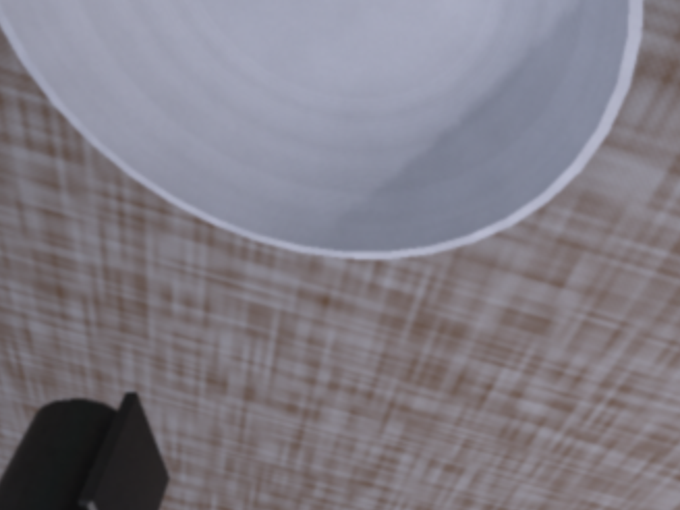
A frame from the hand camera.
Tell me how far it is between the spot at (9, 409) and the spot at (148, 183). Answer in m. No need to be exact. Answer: Approximately 0.26 m
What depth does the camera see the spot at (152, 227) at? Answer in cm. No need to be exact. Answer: Approximately 31 cm
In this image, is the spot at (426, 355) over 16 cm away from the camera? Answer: Yes
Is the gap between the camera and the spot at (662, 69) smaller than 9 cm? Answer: No
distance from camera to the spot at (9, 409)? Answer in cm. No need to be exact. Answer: Approximately 45 cm
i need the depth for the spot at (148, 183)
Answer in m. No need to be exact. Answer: Approximately 0.24 m
